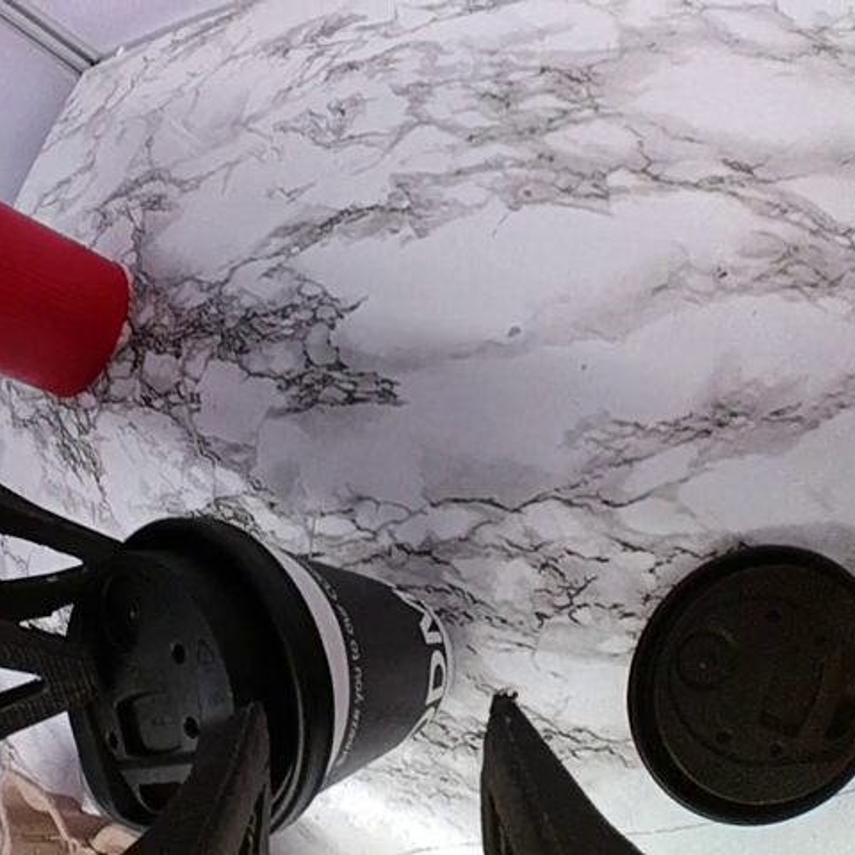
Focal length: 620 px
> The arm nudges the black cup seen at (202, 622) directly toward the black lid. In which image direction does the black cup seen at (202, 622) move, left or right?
Right.
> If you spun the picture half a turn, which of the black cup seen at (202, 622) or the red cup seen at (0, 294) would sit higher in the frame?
The black cup.
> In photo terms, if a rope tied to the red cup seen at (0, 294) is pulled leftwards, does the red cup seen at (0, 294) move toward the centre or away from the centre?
Away from the centre.
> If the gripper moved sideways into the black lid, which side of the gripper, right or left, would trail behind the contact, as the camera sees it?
Left.
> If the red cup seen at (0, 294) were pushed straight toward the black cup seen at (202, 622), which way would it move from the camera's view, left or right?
Right.
